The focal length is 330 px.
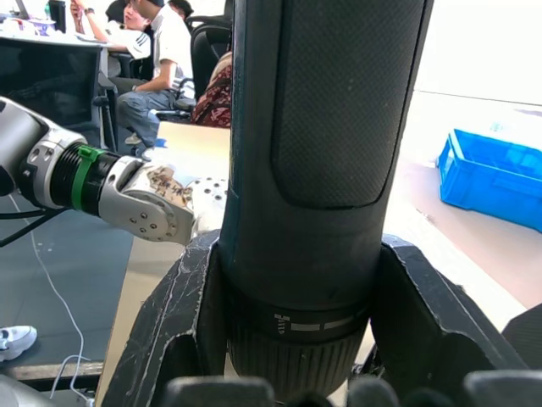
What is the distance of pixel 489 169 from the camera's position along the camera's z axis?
1.653ft

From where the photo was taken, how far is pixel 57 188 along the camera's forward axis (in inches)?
9.45

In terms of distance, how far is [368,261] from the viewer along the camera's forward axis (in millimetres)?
72

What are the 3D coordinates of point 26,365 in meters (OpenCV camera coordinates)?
(-0.641, 0.421, 0.859)

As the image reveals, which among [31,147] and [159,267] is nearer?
[31,147]

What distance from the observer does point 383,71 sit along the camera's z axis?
0.185 ft

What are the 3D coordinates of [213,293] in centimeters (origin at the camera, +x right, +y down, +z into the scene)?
(-1.2, 1.9, 7.0)

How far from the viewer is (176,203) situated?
245mm

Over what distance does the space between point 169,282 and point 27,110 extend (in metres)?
0.253

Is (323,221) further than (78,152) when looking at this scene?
No

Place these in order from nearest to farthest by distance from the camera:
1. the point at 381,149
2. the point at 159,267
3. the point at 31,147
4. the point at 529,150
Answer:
the point at 381,149
the point at 31,147
the point at 159,267
the point at 529,150

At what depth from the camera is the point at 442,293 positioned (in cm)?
6.4

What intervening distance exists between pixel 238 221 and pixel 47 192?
9.09 inches

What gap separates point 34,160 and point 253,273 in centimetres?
24.0

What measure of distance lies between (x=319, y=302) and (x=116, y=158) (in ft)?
0.753

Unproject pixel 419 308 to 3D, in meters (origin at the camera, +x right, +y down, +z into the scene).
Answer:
(0.028, 0.020, 0.062)

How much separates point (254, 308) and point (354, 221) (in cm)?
2.9

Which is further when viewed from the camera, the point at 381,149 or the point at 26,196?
the point at 26,196

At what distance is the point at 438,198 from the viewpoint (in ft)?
1.837

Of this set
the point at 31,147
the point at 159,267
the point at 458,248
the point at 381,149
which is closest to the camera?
the point at 381,149

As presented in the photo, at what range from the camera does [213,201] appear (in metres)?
0.240

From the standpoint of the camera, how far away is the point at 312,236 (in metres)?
0.065

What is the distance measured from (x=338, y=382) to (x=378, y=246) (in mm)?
41
